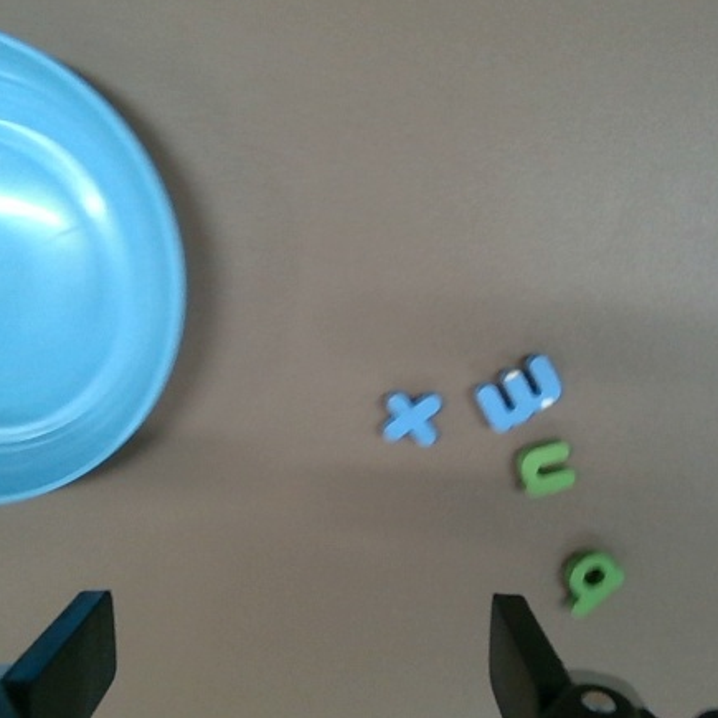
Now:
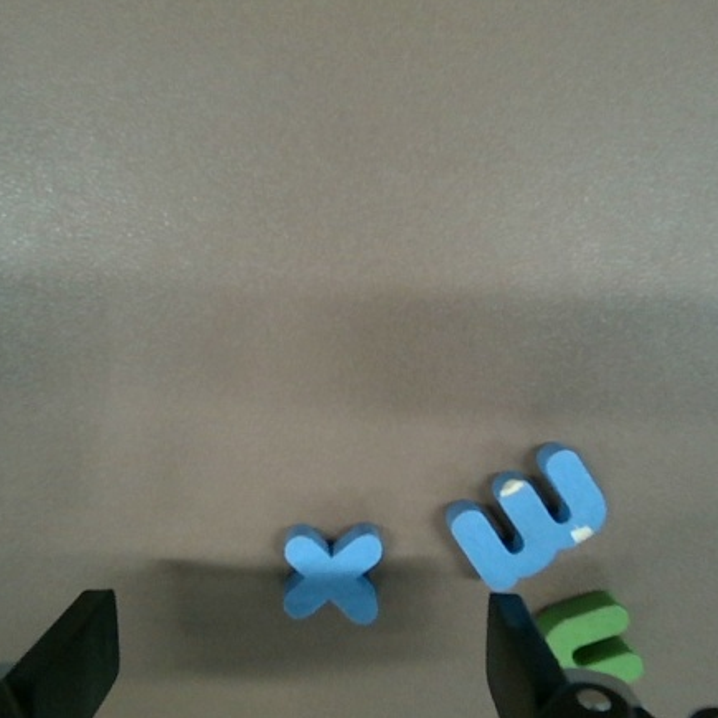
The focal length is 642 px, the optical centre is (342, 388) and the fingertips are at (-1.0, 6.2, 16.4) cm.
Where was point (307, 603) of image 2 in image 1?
[398, 432]
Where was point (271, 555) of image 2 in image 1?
[379, 406]
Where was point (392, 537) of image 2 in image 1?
[445, 399]
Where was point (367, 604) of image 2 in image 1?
[430, 434]
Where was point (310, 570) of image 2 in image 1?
[400, 414]
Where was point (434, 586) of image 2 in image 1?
[466, 429]
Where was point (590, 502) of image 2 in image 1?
[552, 385]
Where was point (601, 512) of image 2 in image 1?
[558, 391]
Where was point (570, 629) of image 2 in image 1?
[536, 454]
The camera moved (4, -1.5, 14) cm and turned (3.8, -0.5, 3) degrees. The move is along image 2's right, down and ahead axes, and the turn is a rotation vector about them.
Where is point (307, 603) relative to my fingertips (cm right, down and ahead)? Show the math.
In image 1: (398, 432)
Lens distortion: small
Corrected for the turn = (398, 432) rotated by (-3.8, 0.5, -3) degrees = (407, 472)
Shift in y = 472 - 603 = -131 px
Pixels from centre = 472 - 388 = 84 px
Depth = (focal length · move down - pixels from centre · move ahead) / shift = (642 · (-1.5) - 84 · 14) / (-131) = (-963 - 1176) / (-131) = -2139 / (-131) = 16.3 cm
Right of the camera = (x - centre x) · depth / focal length = (307 - 342) · 16.3 / 642 = -0.9 cm
Down from the camera = (y - centre y) · depth / focal length = (603 - 388) · 16.3 / 642 = 5.5 cm
From the fingertips = (right, down, depth) - fingertips = (-0.9, 5.5, 16.3) - (-1.0, 6.2, 16.4) = (0.1, -0.7, -0.1) cm
If I closed now, would that point be between the fingertips? yes
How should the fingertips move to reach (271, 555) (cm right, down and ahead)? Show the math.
In image 1: (379, 406)
Lens distortion: small
Corrected for the turn = (379, 406) rotated by (-3.8, 0.5, -3) degrees = (387, 447)
Shift in x = 387 - 271 = 116 px
Pixels from centre = 387 - 342 = 45 px
Depth = (focal length · move right - pixels from centre · move ahead) / shift = (642 · 4 - 45 · 14) / 116 = (2568 - 630) / 116 = 1938 / 116 = 16.7 cm
Right of the camera = (x - centre x) · depth / focal length = (271 - 342) · 16.7 / 642 = -1.8 cm
Down from the camera = (y - centre y) · depth / focal length = (555 - 388) · 16.7 / 642 = 4.3 cm
From the fingertips = (right, down, depth) - fingertips = (-1.8, 4.3, 16.7) - (-1.0, 6.2, 16.4) = (-0.8, -1.9, 0.3) cm
If I closed now, would that point be between the fingertips? no
